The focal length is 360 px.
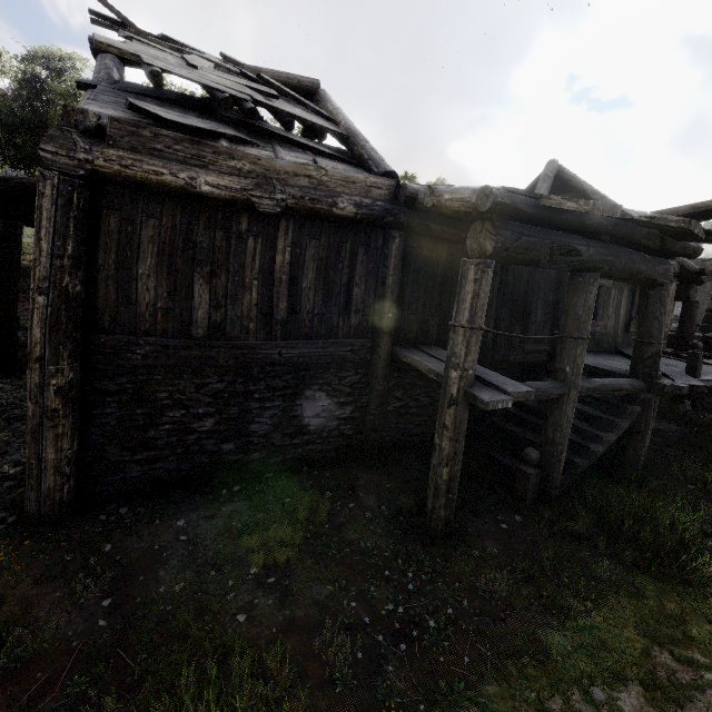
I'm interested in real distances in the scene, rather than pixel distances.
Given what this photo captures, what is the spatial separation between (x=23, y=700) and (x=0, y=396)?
682 cm

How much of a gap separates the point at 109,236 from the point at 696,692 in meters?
8.27

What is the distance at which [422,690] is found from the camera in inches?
129

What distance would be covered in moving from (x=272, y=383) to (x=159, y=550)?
278cm

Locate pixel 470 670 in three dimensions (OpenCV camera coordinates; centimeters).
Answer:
(115, 317, 359)

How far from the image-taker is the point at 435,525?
5.30 meters

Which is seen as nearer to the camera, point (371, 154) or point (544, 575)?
point (544, 575)

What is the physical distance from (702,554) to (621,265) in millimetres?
4527

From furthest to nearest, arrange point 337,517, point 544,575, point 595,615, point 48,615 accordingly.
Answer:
1. point 337,517
2. point 544,575
3. point 595,615
4. point 48,615

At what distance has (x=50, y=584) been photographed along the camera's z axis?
413cm

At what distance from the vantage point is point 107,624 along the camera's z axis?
3771 mm

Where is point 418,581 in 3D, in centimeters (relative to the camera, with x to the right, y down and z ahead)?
(81, 291, 459)

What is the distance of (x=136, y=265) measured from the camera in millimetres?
5039

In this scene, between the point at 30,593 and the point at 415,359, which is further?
the point at 415,359

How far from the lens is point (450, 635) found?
12.9ft

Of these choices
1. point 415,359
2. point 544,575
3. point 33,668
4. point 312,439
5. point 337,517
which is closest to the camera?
point 33,668

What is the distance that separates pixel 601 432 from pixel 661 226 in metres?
3.60

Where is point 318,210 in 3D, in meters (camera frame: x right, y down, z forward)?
(-0.61, -2.38, 5.83)

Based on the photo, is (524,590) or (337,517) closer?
(524,590)

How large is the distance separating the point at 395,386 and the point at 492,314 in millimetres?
2667

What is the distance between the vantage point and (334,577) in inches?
177

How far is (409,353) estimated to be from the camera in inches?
260

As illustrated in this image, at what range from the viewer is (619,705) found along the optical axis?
322 centimetres
